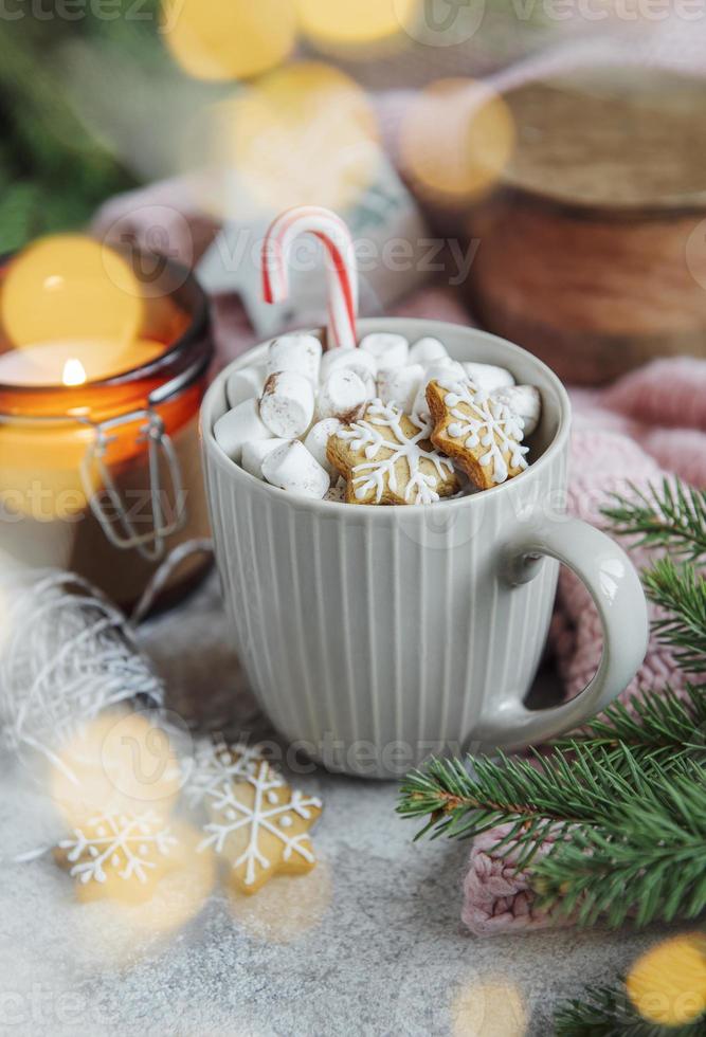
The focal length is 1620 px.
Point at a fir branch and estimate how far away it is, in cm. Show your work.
Position in the image: (524, 797)
Endpoints: (397, 807), (647, 786)
Size in pixels = √((647 − 397)² + (807 − 786)²) = 251 px
True size ≈ 6.0 cm
Distance = focal length × true size / size in pixels = 1620 × 6.0 / 251 = 38.7 cm
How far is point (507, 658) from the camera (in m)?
0.435
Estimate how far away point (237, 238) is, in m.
0.598
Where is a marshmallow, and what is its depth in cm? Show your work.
Position in the image: (287, 404)
Endpoints: (286, 438), (288, 370)
Size in pixels = √((288 − 286)² + (438 − 370)²) = 68 px
True size ≈ 1.8 cm
Distance = focal length × true size / size in pixels = 1620 × 1.8 / 68 = 42.9 cm
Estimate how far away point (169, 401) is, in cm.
49.5
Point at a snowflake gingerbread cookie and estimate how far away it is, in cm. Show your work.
Position in the image: (260, 828)
Endpoints: (239, 780), (282, 873)
Size in pixels = √((282 − 239)² + (873 − 780)²) = 102 px
True size ≈ 2.8 cm
Distance = focal length × true size / size in pixels = 1620 × 2.8 / 102 = 44.5 cm
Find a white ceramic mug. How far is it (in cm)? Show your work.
Position in the image: (415, 595)
Endpoints: (228, 607), (637, 579)
Size in pixels = √((637 − 228)² + (607 − 579)²) = 410 px
True size ≈ 10.6 cm
Distance = focal length × true size / size in pixels = 1620 × 10.6 / 410 = 41.9 cm
